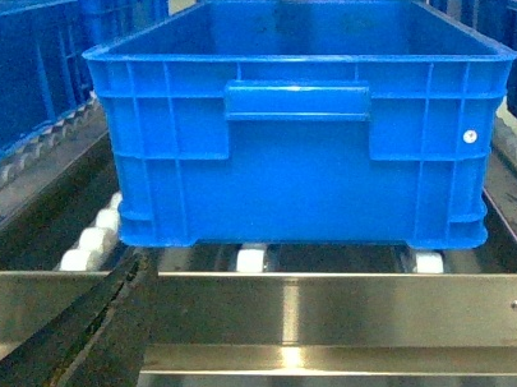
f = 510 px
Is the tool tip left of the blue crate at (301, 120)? No
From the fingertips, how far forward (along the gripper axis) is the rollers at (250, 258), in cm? 25.4 cm
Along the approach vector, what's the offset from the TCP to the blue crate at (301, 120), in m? 0.271 m
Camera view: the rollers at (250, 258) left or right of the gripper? Left
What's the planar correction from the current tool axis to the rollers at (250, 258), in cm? Left: 6.9 cm / down: 21.0 cm
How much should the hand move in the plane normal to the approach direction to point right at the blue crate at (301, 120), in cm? Left: 2.5 cm / down: 9.1 cm
